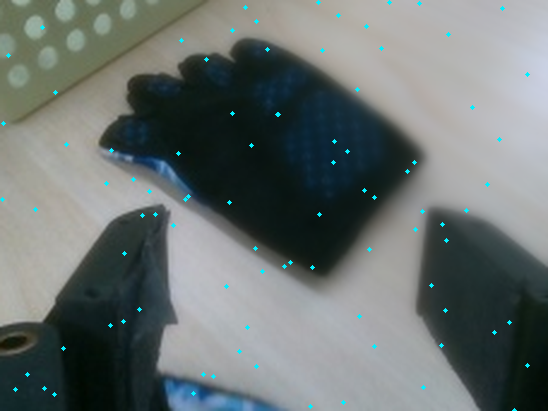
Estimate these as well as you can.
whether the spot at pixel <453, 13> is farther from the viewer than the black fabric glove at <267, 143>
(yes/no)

Yes.

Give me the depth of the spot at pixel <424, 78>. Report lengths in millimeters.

246

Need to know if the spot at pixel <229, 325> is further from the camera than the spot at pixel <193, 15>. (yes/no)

No.

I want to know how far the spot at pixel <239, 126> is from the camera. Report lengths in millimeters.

215

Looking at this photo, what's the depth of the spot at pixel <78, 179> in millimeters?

211

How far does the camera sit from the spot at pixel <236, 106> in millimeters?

220

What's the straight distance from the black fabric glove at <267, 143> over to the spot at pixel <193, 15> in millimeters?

104

